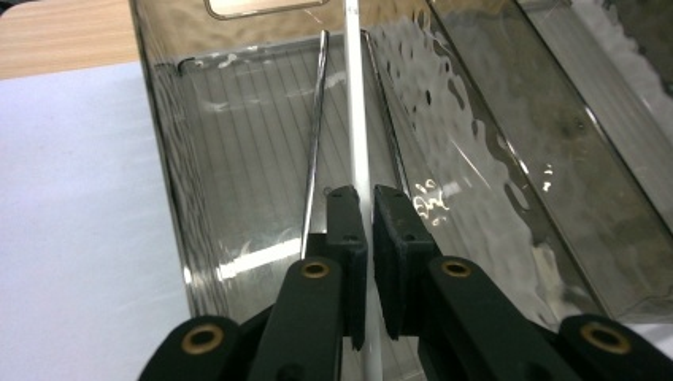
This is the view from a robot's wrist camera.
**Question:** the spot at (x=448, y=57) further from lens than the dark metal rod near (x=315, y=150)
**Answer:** no

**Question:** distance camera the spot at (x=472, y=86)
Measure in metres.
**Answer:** About 0.175 m.

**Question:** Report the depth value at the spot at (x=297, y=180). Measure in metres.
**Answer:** Somewhere near 0.223 m.

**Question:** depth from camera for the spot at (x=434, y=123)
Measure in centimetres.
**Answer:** 21.7 cm or so.

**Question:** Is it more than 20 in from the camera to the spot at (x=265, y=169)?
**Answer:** no

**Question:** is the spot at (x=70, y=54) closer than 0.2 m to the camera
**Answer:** no

